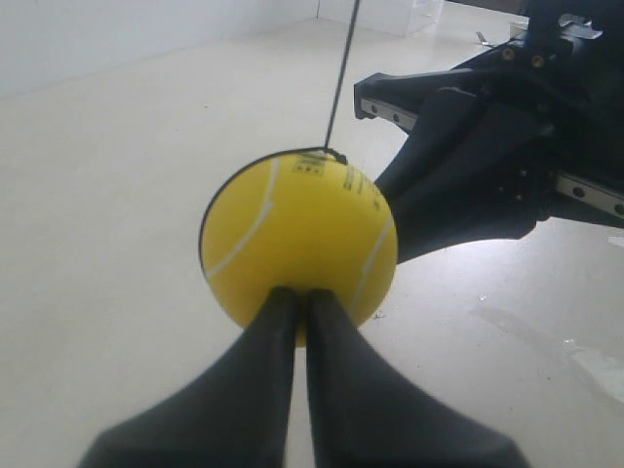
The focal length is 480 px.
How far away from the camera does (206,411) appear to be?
62 mm

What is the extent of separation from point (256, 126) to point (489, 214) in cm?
41.6

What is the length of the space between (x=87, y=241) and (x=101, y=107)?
0.261m

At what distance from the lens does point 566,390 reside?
0.292 meters

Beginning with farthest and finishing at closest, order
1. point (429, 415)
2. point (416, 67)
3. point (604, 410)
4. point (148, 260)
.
point (416, 67), point (148, 260), point (604, 410), point (429, 415)

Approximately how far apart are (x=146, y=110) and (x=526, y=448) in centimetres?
50.4

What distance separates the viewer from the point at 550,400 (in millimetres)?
285

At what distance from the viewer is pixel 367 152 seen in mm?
546

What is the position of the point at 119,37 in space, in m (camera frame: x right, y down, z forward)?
(-0.263, -0.242, 0.669)

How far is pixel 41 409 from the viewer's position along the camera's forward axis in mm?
242

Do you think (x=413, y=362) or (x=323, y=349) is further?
(x=413, y=362)

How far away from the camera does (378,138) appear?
0.583 meters

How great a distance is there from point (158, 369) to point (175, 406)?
0.734 feet

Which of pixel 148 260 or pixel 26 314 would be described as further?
pixel 148 260

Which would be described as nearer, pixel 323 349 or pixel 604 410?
pixel 323 349

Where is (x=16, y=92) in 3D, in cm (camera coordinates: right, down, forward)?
(-33.9, -13.9, 55.9)

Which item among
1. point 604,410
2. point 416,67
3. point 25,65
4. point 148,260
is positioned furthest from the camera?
point 416,67

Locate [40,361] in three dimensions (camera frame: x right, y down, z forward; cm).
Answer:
(-14.7, 8.1, 26.5)

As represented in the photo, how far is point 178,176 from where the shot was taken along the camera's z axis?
1.478ft

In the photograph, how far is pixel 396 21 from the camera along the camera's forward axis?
111.3cm

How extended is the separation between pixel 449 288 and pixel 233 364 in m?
0.305

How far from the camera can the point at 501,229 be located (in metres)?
0.193

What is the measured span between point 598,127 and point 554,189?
0.087 ft
